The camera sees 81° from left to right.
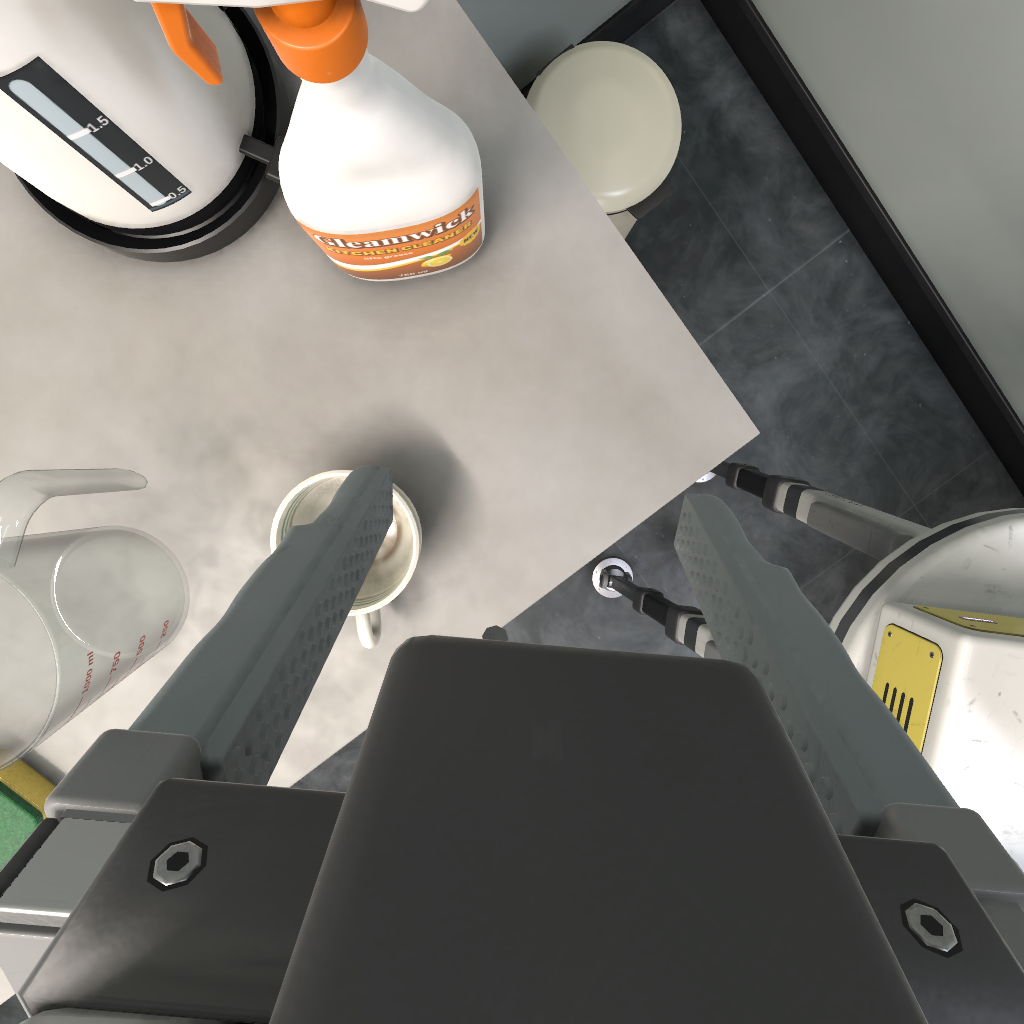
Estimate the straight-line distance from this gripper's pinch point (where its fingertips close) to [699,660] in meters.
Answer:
0.120

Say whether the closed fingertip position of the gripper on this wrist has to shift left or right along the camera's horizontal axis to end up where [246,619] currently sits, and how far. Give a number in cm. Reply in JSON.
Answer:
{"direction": "left", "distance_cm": 5.2}

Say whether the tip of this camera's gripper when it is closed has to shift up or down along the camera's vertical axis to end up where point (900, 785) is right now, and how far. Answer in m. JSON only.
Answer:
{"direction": "down", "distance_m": 0.038}

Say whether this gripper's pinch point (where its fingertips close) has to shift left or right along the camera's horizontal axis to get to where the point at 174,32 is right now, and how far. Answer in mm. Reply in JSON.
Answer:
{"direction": "left", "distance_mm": 112}

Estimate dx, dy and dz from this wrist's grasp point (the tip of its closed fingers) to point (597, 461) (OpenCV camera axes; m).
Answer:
(0.056, -0.035, 0.265)

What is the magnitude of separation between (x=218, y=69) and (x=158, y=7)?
35 millimetres

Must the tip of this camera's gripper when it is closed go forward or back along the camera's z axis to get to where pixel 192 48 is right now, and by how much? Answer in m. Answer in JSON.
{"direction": "forward", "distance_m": 0.025}

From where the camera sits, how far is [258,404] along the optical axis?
42.2 cm

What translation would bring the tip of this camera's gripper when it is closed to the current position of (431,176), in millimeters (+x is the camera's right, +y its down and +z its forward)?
(-46, -160, 117)

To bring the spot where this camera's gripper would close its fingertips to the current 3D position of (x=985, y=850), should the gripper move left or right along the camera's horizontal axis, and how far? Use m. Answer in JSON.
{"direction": "right", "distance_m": 0.049}

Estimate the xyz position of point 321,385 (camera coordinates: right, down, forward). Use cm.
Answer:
(-13.5, -9.0, 42.2)

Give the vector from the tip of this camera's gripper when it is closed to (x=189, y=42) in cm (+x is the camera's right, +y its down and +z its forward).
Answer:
(-11.0, -14.9, 2.2)

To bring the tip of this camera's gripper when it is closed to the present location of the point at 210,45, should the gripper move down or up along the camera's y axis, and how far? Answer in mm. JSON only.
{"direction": "up", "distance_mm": 160}

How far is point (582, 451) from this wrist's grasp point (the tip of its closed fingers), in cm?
27.0

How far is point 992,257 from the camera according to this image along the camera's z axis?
3.497 feet

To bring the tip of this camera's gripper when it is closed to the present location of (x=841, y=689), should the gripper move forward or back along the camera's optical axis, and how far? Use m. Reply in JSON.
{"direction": "back", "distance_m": 0.073}

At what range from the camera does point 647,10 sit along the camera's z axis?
3.903 ft

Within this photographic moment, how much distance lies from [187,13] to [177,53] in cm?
1.2

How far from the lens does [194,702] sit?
0.082 meters
